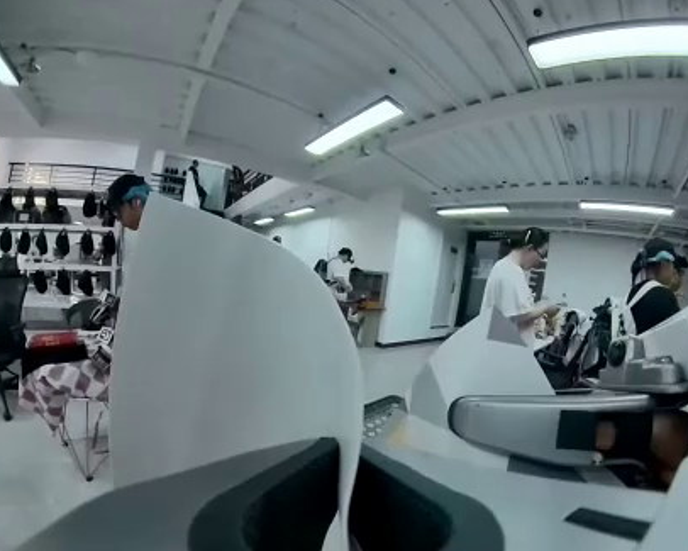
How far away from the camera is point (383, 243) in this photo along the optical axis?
4520mm

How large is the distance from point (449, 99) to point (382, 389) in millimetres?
3029

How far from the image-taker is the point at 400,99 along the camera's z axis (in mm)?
2246

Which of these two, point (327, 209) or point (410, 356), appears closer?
point (410, 356)

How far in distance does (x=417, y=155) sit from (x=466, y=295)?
10.899 feet

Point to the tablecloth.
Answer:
(80, 385)

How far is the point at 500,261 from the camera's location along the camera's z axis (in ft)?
4.802

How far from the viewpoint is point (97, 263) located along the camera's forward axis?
2.200 meters

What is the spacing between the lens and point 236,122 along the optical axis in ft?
9.505

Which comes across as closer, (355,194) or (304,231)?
(355,194)

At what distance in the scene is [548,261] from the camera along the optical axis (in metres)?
4.203

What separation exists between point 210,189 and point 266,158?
15.204 ft

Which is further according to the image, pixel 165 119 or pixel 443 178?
pixel 443 178

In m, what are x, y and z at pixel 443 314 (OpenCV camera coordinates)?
(2.171, 0.821, 5.348)

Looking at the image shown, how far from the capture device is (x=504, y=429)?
0.101 metres

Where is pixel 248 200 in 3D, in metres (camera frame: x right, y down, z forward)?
(-2.375, -1.912, 6.144)

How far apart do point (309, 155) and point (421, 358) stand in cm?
369.4

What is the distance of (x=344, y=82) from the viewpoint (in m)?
2.100
